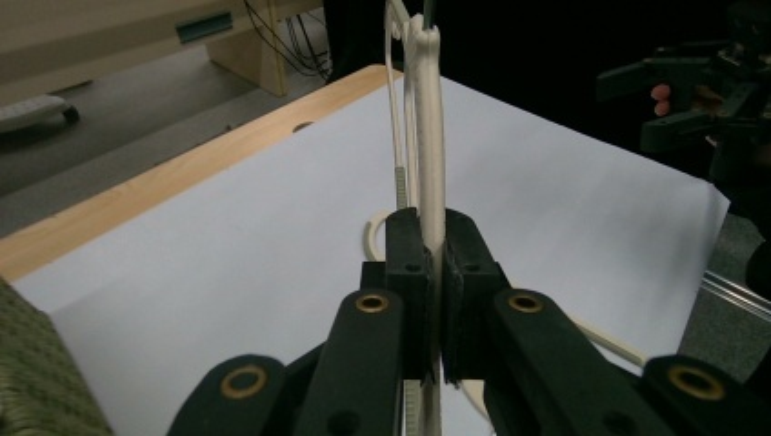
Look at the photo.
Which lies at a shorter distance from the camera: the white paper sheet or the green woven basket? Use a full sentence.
Comparing how far the white paper sheet and the green woven basket are from the camera, the nearer is the green woven basket.
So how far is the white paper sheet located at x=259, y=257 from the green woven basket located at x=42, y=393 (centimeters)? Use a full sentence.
Measured in 3D, the distance from the white paper sheet located at x=259, y=257 to the green woven basket located at x=42, y=393 is 20.0 cm.
